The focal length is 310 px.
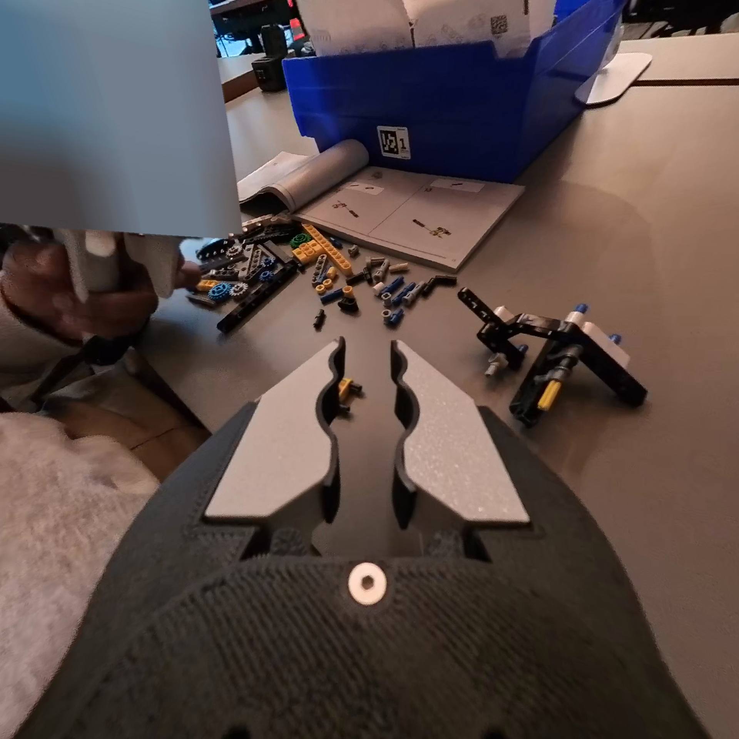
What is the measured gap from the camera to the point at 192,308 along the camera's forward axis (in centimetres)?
28.3

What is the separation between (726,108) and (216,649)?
0.532 metres

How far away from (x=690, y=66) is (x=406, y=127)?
14.33 inches

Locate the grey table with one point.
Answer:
(599,248)

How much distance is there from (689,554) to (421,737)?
149mm

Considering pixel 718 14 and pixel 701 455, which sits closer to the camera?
pixel 701 455

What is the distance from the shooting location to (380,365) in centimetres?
20.4

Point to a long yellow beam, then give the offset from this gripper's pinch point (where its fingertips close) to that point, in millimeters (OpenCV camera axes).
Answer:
(326, 248), offset (-40, -98, 135)

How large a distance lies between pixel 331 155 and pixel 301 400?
35.0 centimetres

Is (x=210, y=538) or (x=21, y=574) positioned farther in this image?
(x=21, y=574)

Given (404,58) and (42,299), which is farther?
(404,58)

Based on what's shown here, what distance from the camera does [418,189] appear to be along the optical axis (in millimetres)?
318

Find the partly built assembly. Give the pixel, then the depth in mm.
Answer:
(560, 360), 155 mm

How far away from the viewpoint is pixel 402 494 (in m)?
0.076

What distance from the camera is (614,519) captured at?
0.435ft

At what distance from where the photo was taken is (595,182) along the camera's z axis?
27.3cm

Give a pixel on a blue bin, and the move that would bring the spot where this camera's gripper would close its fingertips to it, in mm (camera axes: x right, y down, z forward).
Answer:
(440, 104), offset (62, -220, 121)

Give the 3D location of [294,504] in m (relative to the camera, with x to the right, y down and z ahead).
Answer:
(-0.016, 0.029, 0.066)

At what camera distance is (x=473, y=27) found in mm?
225

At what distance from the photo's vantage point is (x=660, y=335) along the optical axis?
0.581 feet

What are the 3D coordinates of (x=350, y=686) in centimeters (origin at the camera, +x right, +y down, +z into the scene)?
(-0.2, 4.1, 4.0)

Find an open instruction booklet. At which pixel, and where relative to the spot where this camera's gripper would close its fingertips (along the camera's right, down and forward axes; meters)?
(400, 212), offset (0.029, -0.137, 0.146)
